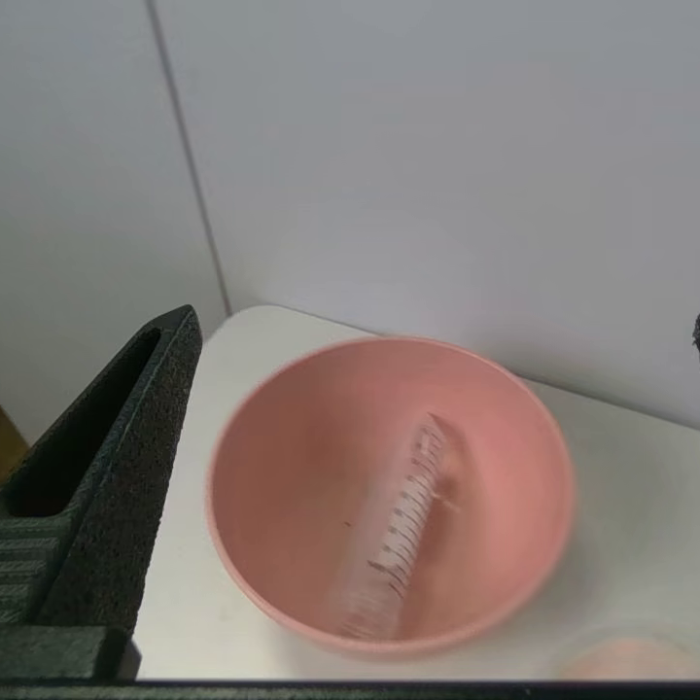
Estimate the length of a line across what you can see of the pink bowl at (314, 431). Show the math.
Real size ≈ 14.7 cm
Opposite edges: (207, 496), (573, 496)
Size in the image = 573 - 207 = 366 px
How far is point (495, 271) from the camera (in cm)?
35.0
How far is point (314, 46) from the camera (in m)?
0.301
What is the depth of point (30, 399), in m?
0.743
